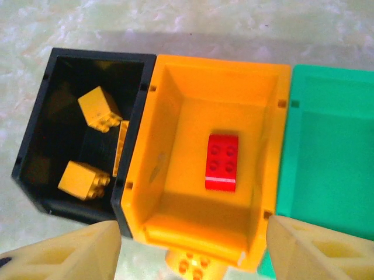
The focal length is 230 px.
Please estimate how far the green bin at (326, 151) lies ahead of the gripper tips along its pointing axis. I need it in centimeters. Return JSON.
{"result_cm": 14.2}

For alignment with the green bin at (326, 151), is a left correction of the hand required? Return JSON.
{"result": false}

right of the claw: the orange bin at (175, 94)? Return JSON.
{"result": false}

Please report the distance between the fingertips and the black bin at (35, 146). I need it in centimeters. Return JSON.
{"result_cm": 21.1}

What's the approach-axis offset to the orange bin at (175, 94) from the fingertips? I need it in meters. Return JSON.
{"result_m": 0.176}

